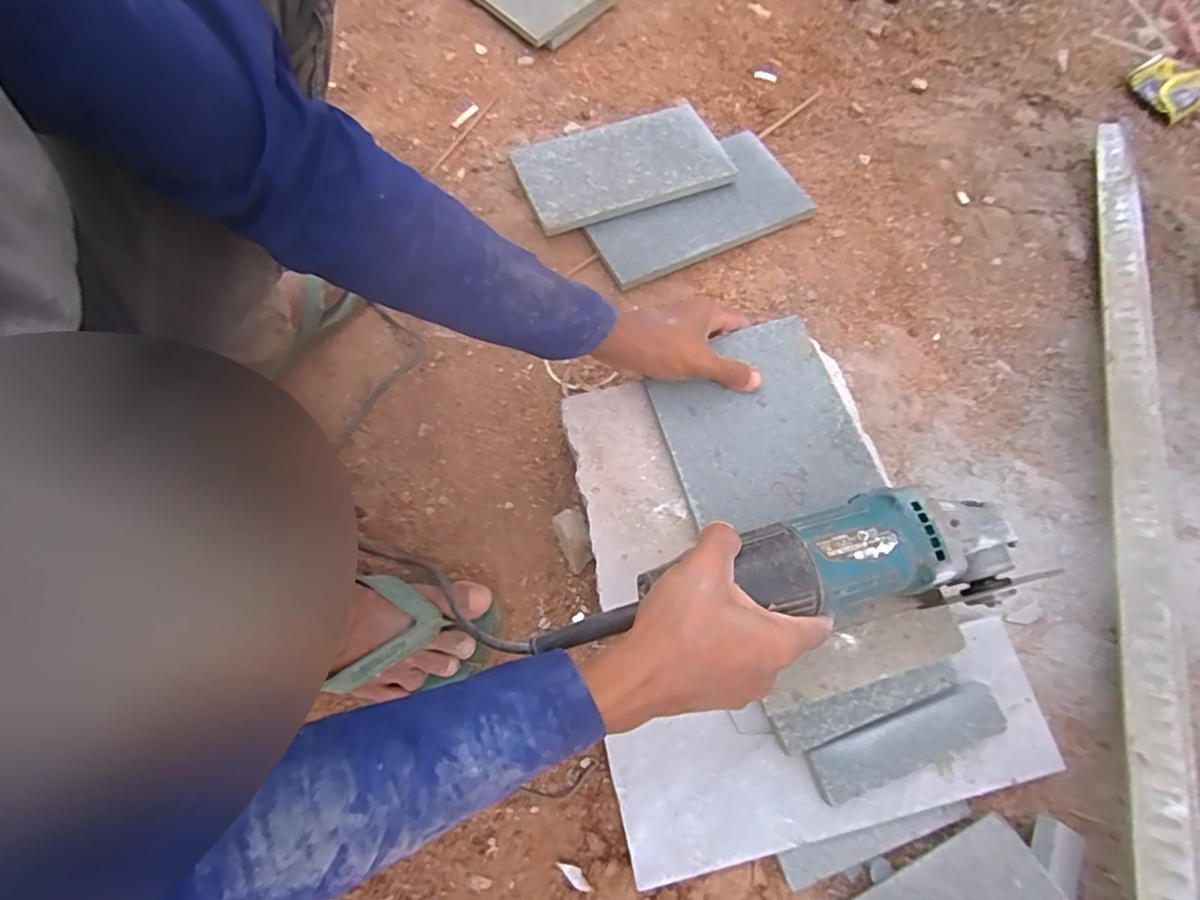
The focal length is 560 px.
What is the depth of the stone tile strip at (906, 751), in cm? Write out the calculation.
Opposite edges: (814, 782), (996, 700)
Real size ≈ 15.2 cm
Apparent size = sqrt((996 - 814)^2 + (782 - 700)^2) = 200 px
Distance from the camera = focal length * real size / apparent size = 560 * 15.2 / 200 = 42.6 cm
